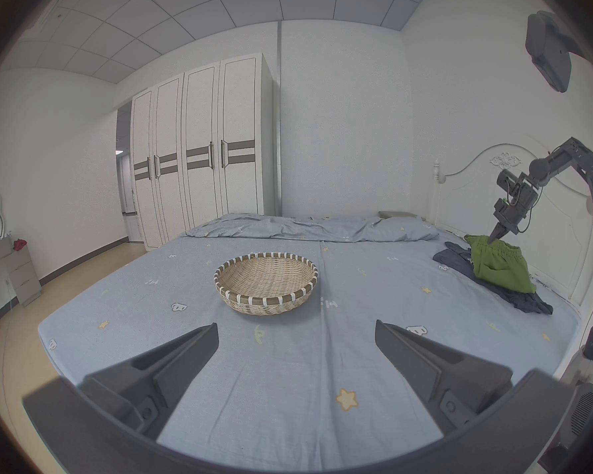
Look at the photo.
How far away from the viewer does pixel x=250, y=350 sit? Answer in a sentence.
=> From the lens, pixel x=250, y=350 is about 0.292 m away.
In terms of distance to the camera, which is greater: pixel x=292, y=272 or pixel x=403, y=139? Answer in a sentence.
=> Comparing pixel x=292, y=272 with pixel x=403, y=139, the object at greater depth is pixel x=403, y=139.
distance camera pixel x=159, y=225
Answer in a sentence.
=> Pixel x=159, y=225 lies at roughly 1.582 m from the camera.
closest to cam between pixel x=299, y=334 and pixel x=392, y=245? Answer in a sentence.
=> Out of pixel x=299, y=334 and pixel x=392, y=245, closest to the camera is pixel x=299, y=334.
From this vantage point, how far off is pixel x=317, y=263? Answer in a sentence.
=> Pixel x=317, y=263 sits 0.654 m from the camera.
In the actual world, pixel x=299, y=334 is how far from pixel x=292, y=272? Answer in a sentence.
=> The distance separating pixel x=299, y=334 and pixel x=292, y=272 is roughly 0.233 m.
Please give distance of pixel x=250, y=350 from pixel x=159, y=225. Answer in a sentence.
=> From pixel x=250, y=350 to pixel x=159, y=225 it is 1.950 m.
